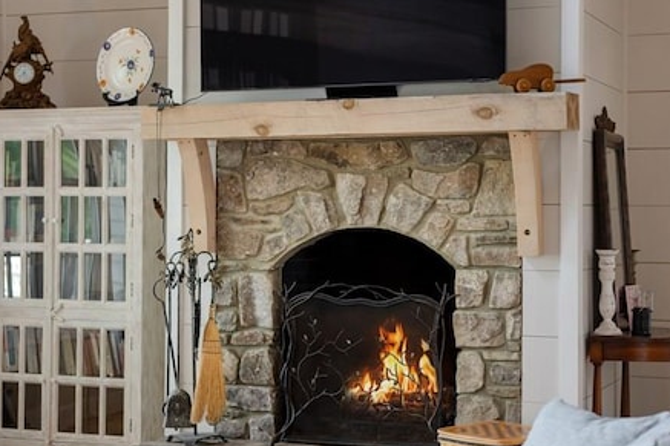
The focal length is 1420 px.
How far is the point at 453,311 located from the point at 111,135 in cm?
174

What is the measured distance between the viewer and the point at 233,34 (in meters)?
5.73

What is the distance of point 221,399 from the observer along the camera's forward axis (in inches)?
223

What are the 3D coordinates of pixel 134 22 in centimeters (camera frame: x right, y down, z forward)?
(-97, -97, 688)

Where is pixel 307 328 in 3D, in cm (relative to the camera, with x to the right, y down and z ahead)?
(-11, 43, 579)

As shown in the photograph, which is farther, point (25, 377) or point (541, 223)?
point (25, 377)

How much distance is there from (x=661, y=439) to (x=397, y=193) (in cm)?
326

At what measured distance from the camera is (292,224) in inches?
227

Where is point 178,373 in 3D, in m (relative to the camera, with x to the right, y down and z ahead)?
(-0.65, 0.63, 5.91)

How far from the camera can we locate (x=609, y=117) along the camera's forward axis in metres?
5.84

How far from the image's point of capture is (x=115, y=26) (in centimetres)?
691

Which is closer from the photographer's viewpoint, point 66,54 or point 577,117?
point 577,117

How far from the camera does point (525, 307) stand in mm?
5427

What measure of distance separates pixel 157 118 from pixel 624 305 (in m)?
2.03

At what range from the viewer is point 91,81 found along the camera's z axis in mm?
6957

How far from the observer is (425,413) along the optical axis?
18.4 feet

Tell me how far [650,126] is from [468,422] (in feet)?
5.24

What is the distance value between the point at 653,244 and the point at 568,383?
1.12 meters

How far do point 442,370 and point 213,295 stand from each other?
101 cm

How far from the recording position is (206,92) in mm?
5826
